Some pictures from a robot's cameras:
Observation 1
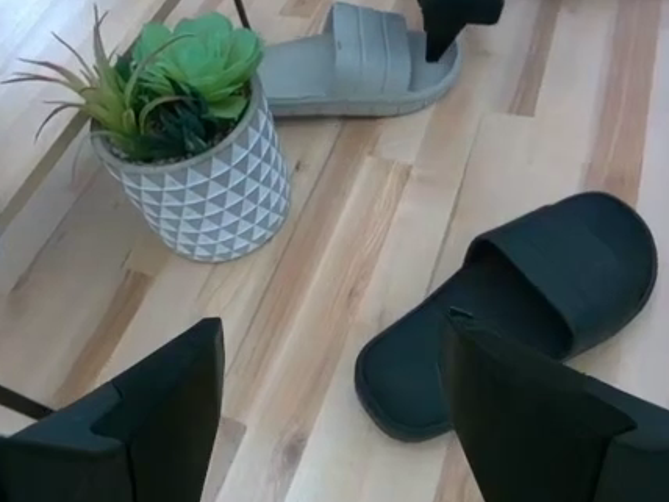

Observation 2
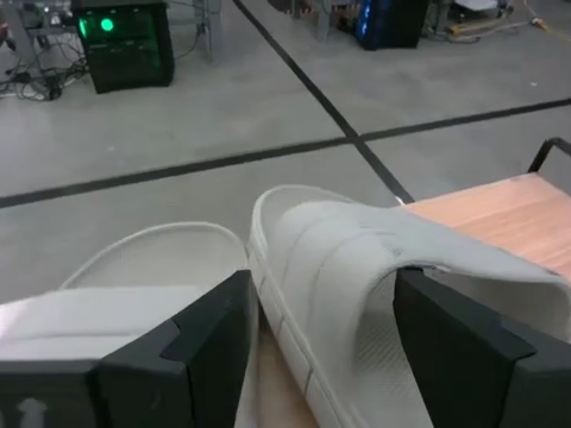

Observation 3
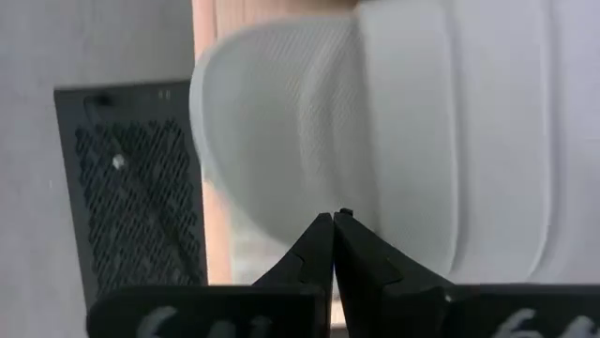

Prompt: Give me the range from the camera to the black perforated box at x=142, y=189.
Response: 53cm

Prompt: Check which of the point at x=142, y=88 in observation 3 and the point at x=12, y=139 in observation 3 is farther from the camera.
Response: the point at x=12, y=139 in observation 3

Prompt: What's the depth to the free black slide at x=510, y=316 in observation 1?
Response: 34cm

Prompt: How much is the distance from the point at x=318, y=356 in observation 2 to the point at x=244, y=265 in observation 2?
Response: 7cm

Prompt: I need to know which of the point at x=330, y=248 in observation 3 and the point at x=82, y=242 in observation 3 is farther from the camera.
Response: the point at x=82, y=242 in observation 3

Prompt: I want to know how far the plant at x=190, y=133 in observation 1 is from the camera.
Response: 31cm

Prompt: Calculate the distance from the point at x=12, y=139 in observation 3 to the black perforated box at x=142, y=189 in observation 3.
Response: 91cm

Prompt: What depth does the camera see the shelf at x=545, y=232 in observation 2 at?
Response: 24cm

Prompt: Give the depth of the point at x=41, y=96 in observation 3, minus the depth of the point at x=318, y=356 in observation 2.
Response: 93cm

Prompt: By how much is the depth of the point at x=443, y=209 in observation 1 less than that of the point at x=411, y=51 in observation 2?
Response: 258cm

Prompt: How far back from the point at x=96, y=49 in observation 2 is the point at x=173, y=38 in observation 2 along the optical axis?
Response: 65cm

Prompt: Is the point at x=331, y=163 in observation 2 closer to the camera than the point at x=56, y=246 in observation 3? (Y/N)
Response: N

